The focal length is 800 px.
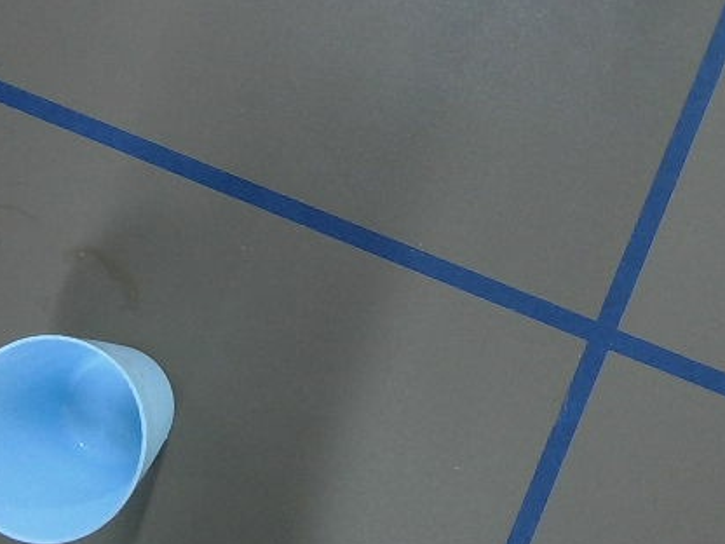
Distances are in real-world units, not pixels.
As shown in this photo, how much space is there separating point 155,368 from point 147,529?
3.06 inches

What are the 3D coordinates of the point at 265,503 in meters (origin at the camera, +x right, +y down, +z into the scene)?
(-0.045, 0.108, 0.377)

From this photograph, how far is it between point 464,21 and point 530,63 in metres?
0.037

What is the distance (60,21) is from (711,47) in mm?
311

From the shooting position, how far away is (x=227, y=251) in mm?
379

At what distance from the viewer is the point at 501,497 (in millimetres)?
376

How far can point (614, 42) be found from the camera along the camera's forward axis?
1.243 feet

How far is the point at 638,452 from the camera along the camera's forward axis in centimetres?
37.6

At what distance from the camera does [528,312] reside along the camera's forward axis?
0.377 meters

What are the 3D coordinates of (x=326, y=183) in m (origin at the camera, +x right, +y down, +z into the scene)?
(-0.017, -0.042, 0.379)

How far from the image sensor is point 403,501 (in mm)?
377

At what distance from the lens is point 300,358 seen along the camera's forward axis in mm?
378

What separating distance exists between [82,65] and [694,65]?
290 mm

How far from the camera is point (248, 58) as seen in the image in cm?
38.0

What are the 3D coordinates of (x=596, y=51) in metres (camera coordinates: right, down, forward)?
(0.110, -0.103, 0.379)

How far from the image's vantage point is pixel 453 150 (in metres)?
0.379

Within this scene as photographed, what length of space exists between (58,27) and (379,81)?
0.159 metres

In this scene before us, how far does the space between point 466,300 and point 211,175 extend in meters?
0.134
